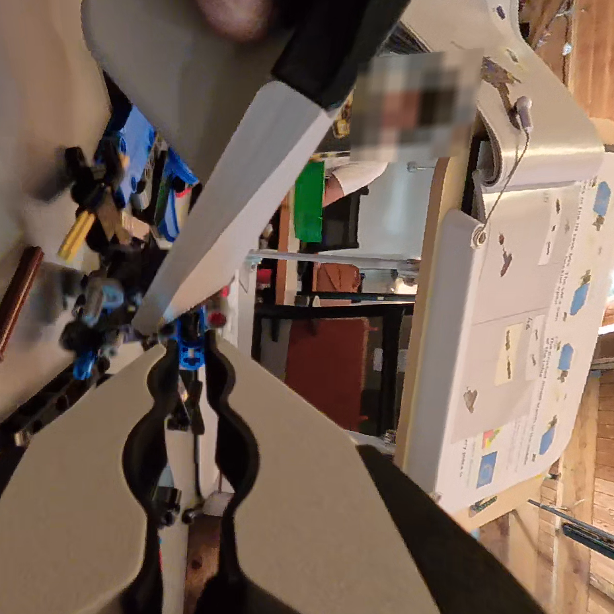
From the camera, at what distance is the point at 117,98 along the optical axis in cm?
21.5

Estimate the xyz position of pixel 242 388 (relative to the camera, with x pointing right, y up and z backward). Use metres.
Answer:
(-0.015, -0.018, -0.109)

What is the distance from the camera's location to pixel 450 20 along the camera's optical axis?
44.5cm

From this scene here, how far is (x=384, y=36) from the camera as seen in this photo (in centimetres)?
11.1

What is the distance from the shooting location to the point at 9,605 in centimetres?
5.5

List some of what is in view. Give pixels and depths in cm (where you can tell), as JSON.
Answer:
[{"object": "brown axle", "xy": [12, 303], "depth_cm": 13.4}, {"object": "assembly", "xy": [107, 213], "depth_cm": 15.7}, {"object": "blue pin", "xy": [189, 354]}]

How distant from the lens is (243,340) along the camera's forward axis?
0.614 m

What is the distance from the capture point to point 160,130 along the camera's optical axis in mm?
122

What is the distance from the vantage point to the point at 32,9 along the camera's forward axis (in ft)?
0.512

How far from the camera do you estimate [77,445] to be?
84mm

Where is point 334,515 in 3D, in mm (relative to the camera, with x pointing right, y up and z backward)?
(3, -32, -79)
